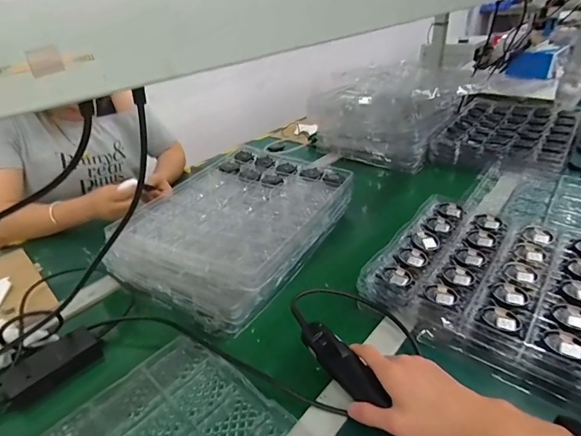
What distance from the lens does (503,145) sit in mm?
1000

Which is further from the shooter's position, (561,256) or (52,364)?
(561,256)

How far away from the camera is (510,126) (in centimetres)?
114.4

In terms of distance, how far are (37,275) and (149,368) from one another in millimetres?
350

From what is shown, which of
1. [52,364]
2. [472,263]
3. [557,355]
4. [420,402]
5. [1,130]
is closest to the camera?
[420,402]

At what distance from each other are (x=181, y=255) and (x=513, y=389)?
0.472 meters

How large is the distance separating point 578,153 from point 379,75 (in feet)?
1.946

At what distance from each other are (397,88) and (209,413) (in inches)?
42.49

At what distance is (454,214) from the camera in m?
0.713

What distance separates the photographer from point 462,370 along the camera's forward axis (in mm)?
499

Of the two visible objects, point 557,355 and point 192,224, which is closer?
point 557,355

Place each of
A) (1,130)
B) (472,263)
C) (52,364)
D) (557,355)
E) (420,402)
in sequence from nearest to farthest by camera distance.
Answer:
1. (420,402)
2. (557,355)
3. (52,364)
4. (472,263)
5. (1,130)

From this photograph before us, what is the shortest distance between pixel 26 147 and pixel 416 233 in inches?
34.82

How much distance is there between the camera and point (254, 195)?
756 millimetres

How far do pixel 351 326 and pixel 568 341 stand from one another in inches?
12.25

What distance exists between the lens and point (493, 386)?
482 mm

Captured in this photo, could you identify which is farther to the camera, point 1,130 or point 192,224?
point 1,130

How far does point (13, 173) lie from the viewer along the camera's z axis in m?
0.833

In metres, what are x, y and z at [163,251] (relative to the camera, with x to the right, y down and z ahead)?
(-0.198, 0.052, 0.565)

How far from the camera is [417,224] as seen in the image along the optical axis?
0.692 metres

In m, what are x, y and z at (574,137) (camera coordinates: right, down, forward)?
(0.752, -0.214, 1.029)

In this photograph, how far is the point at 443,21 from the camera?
1.433 metres

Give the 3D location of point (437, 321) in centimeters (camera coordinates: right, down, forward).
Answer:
(19.6, 13.9, 50.9)
